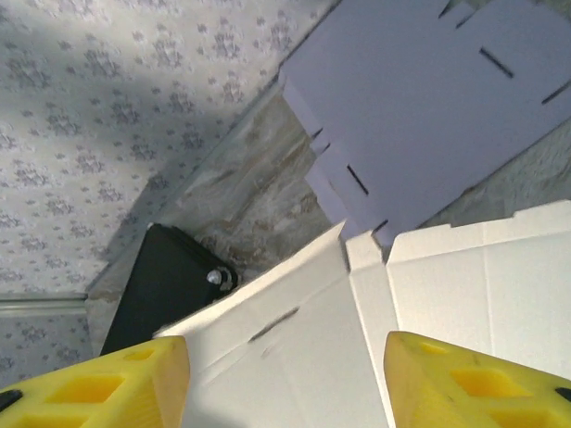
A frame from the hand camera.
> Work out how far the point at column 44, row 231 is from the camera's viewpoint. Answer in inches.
26.5 inches
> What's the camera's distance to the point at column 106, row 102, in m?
0.522 meters
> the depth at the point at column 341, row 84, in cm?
51.7 centimeters
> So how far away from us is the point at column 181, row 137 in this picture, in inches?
25.0 inches
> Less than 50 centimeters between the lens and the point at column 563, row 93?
Yes
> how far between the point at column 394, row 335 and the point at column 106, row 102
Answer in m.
0.556 meters
